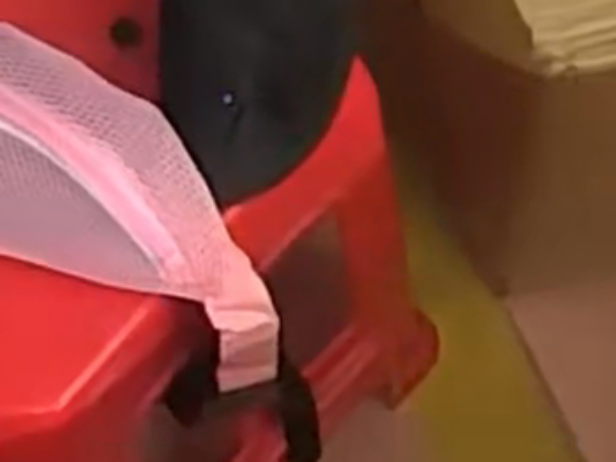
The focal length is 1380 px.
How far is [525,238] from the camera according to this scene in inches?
47.27

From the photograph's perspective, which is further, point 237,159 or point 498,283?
point 498,283

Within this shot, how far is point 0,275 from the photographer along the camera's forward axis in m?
0.690

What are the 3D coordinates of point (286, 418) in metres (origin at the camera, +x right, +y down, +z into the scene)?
(-0.015, 0.131, 0.957)

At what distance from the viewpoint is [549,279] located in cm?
120.7

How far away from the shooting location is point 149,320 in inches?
27.42

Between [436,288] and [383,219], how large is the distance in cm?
17.6

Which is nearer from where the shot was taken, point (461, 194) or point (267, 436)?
point (267, 436)

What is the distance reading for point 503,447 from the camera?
1.265 m

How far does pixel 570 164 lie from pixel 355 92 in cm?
41.4

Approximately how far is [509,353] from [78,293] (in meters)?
0.637

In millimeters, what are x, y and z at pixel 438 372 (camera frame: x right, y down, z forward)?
(120, 130, 1264)

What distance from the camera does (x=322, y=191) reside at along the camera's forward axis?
2.566 ft

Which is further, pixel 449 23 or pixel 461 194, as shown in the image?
pixel 461 194

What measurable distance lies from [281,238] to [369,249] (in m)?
0.308

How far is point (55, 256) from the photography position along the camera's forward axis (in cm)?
67.4

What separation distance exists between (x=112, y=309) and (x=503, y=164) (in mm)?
562

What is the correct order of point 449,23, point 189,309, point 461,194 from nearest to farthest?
point 189,309
point 449,23
point 461,194

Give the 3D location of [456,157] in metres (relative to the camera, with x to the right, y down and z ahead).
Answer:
(0.127, -0.062, 1.189)

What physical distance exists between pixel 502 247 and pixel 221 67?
0.572 meters

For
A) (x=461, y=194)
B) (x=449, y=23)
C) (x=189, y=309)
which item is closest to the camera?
(x=189, y=309)

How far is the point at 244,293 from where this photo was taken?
658 mm

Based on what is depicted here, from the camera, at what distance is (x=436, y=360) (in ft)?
4.058
